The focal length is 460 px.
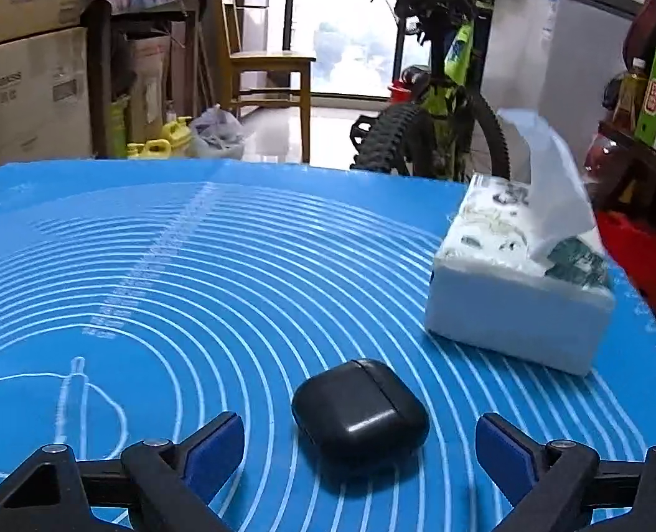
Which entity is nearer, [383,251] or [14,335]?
[14,335]

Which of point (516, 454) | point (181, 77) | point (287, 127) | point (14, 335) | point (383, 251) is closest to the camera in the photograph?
point (516, 454)

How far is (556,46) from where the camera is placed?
1.042 meters

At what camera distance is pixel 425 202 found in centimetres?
39.3

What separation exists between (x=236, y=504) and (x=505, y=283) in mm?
149

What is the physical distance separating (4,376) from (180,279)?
0.122 metres

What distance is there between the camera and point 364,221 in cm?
35.3

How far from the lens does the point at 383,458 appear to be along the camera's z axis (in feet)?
0.503

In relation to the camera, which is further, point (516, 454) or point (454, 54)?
point (454, 54)

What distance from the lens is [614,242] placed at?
781mm

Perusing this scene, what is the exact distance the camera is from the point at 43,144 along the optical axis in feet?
2.895

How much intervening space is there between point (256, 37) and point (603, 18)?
1914 mm

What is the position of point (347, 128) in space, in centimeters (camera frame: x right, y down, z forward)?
(9.8, -76.1, 249.3)

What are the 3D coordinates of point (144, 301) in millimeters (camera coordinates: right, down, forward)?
(-106, 19, 254)

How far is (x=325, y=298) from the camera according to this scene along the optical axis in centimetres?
26.3

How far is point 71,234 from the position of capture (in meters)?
0.324

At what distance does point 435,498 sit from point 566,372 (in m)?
0.108

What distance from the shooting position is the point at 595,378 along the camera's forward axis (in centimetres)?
20.9

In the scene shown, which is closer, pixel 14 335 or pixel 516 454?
pixel 516 454

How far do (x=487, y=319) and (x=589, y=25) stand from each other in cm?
120.2

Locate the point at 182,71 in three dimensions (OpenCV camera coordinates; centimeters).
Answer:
(-57.1, -75.8, 163.6)

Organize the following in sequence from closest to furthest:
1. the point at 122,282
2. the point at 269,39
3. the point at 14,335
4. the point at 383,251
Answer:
the point at 14,335 → the point at 122,282 → the point at 383,251 → the point at 269,39

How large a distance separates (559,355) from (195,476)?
181 mm
